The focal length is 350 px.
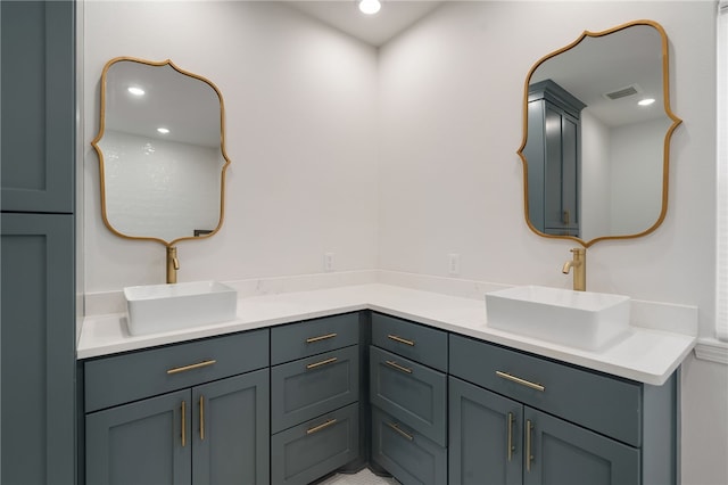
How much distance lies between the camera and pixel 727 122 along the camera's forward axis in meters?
1.28

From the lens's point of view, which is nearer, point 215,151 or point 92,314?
point 92,314

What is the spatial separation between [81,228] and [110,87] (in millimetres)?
706

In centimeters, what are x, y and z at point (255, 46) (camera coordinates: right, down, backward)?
(-67, -120, -216)

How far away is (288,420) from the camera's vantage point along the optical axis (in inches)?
65.5

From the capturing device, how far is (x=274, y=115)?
2.24 m

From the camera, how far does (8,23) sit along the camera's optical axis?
0.99 meters

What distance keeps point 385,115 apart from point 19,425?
2526 mm

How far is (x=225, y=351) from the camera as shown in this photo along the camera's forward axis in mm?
1495

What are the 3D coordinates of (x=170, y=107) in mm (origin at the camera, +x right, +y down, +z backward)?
(-1020, -709, -1857)

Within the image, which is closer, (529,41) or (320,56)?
(529,41)

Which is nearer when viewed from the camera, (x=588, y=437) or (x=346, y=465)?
(x=588, y=437)

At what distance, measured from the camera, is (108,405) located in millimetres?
1255

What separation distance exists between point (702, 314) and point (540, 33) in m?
1.47

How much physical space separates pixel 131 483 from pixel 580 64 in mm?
2575

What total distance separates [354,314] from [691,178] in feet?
5.12

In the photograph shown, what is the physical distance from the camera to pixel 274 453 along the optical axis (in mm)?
1626

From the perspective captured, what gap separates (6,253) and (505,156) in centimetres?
210

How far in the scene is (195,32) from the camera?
6.39 ft

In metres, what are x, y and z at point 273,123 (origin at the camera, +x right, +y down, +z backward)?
(-0.57, -0.75, -2.23)

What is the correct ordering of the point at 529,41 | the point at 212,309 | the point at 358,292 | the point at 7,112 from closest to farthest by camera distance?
the point at 7,112 → the point at 212,309 → the point at 529,41 → the point at 358,292

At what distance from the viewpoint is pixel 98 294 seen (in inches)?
65.6

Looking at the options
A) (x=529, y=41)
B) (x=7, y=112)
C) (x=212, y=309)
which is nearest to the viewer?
(x=7, y=112)
